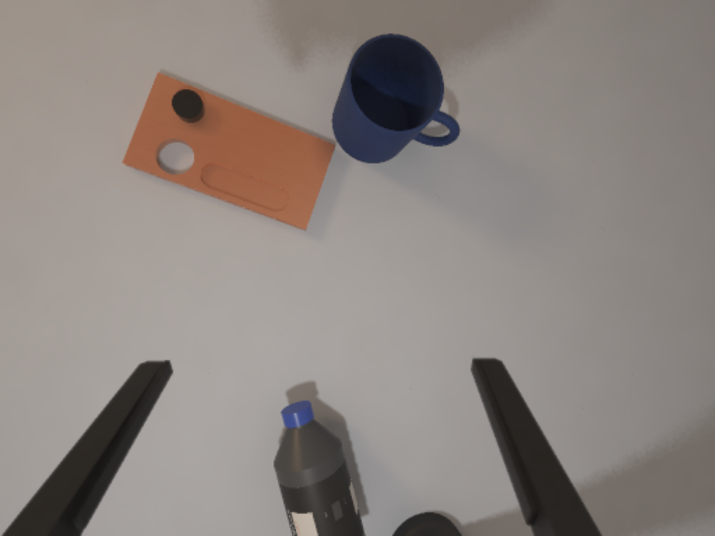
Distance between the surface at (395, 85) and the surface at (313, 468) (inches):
15
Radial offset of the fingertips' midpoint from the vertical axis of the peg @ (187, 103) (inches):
8
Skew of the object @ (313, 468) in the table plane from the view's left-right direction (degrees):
76
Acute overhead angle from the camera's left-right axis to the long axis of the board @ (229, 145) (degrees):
19
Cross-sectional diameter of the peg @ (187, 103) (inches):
1
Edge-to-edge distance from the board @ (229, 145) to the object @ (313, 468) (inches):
7
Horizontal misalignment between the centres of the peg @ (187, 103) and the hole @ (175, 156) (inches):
2
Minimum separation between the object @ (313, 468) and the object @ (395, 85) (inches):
10
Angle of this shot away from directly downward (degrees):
11
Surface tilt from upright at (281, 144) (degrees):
90
